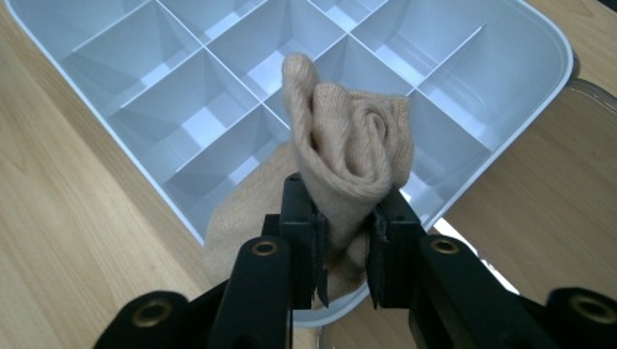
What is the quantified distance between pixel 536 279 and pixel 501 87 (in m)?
0.143

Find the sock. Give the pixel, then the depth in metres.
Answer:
(349, 149), 0.083 metres

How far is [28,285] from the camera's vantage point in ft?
0.757

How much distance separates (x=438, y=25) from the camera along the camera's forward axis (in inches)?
9.85

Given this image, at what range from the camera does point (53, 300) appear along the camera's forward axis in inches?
8.95

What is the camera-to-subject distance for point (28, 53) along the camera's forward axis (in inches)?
11.50

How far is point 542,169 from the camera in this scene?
0.243m

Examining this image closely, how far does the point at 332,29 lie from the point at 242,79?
89 millimetres

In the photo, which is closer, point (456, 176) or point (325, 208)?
point (325, 208)

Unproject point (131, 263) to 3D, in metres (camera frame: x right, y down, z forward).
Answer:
(-0.131, 0.067, 0.233)

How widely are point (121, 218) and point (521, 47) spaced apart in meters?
0.315

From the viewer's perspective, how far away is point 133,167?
0.838 feet

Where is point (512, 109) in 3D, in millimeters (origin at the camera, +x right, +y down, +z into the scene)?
(155, -49, 238)

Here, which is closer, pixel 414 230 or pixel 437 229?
pixel 414 230

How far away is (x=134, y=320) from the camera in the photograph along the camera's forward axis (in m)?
0.052

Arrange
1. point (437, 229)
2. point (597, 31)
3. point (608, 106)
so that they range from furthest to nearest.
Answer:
point (597, 31) → point (608, 106) → point (437, 229)

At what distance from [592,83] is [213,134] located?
12.49 inches

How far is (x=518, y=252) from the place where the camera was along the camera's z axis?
0.227 metres
